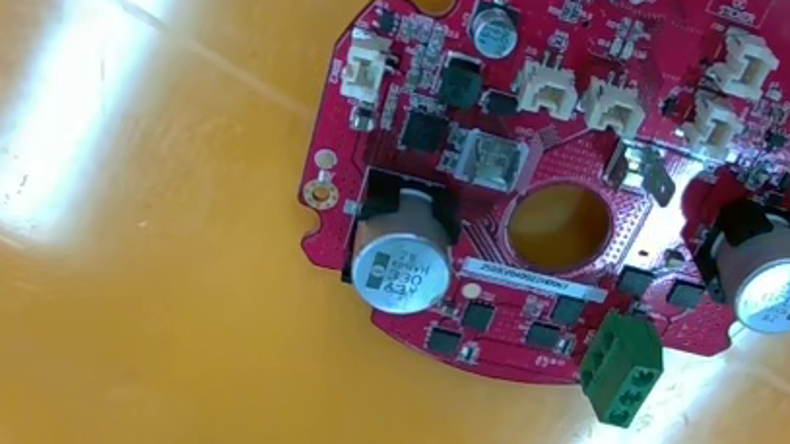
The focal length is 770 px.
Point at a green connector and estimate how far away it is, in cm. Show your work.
Position in the image: (620, 365)
Opposite edges: (596, 414), (646, 319)
Size in pixels = √((646 − 596)² + (414 − 319)²) = 107 px
Physical size ≈ 2.0 cm
Depth = focal length × physical size ÷ size in pixels = 770 × 2.0 ÷ 107 = 14.4 cm
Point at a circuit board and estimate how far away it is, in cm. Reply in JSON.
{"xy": [670, 76], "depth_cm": 12.1}
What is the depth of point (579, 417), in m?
0.16
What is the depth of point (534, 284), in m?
0.14
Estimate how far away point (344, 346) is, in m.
0.15
